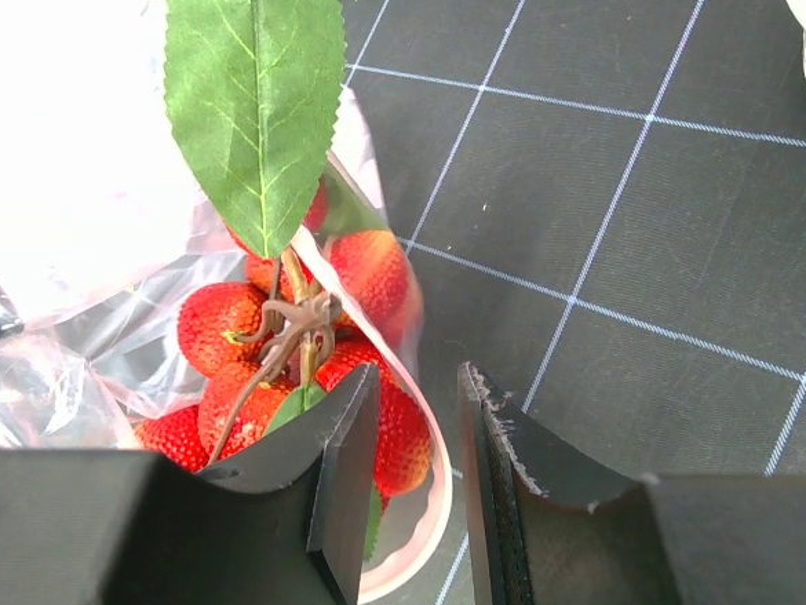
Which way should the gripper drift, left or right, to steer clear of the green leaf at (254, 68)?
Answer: right
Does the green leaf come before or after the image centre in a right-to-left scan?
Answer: after
